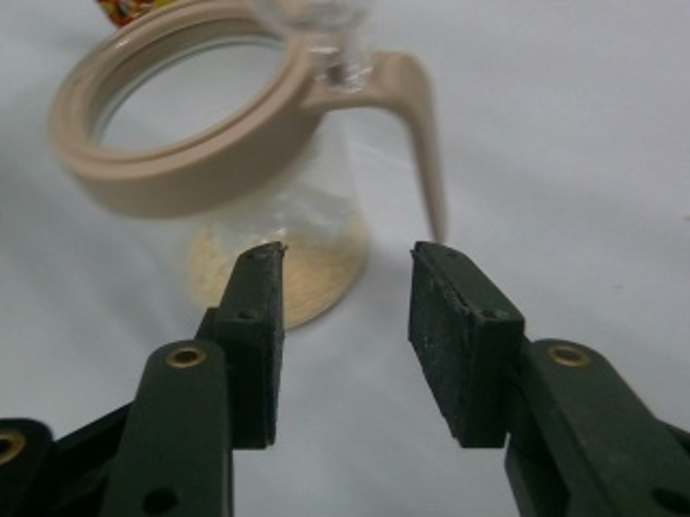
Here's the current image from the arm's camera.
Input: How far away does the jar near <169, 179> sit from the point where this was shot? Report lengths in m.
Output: about 0.108 meters
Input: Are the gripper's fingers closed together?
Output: No, they are apart.
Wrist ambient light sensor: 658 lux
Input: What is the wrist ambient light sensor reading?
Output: The wrist ambient light sensor reads 658 lux.
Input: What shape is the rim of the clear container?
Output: Round, like a ring
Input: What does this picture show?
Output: A black two-fingered gripper is open in front of a clear container with a beige rim and handle and some pale yellowish contents at the bottom, standing on a white surface.
